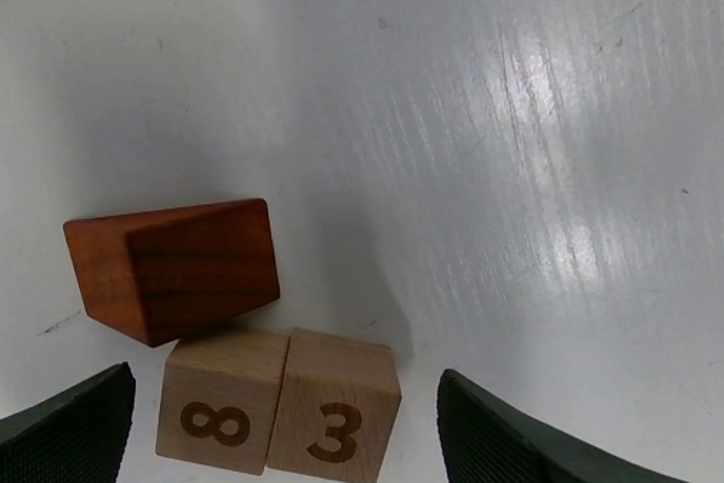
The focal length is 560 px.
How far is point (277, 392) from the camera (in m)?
0.141
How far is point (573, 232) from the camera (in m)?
0.151
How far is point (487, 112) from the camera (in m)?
0.141
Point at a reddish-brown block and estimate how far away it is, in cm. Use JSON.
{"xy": [176, 267], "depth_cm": 13.8}
